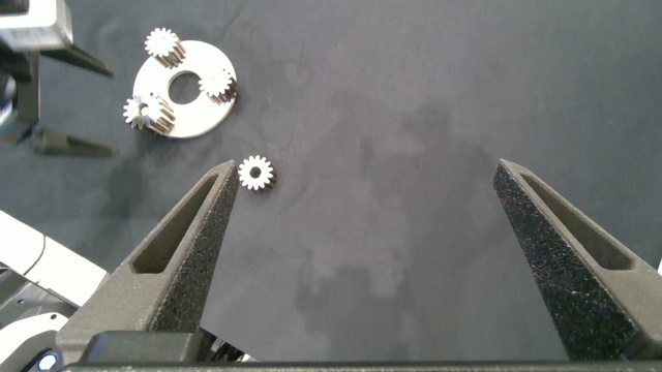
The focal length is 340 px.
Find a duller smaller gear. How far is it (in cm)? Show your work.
Position in the image: (219, 84)
Edge pixels: (206, 93), (236, 81)
Span in pixels = √((236 − 206)² + (93 − 81)²) = 32 px
Actual span ≈ 4.1 cm
Distance from the camera = focal length × actual span / span in pixels = 340 × 4.1 / 32 = 43.6 cm
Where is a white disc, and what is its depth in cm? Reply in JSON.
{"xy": [201, 114], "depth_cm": 43.7}
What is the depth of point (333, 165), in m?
0.423
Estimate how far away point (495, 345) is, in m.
0.376
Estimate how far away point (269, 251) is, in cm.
40.6
